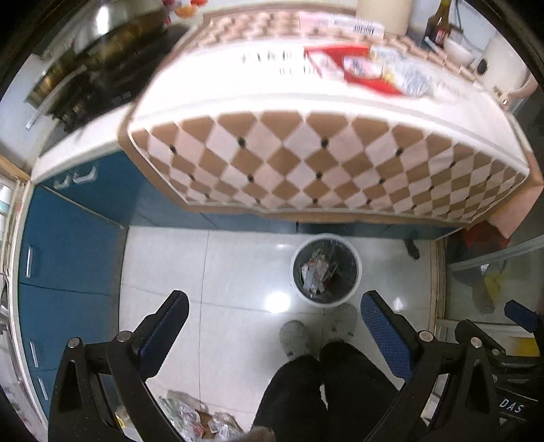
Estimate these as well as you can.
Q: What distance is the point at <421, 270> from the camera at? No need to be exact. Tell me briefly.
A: Somewhere near 32 inches.
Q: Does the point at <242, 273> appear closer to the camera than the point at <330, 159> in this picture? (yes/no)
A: No
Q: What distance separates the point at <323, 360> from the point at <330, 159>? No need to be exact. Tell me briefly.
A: About 26 inches.
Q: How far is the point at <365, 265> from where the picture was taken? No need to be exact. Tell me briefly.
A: The camera is 34 inches from the point at <365, 265>.
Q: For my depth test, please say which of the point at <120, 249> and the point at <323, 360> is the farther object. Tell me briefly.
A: It's the point at <120, 249>.
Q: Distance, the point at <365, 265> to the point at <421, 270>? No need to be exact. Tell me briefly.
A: approx 12 inches
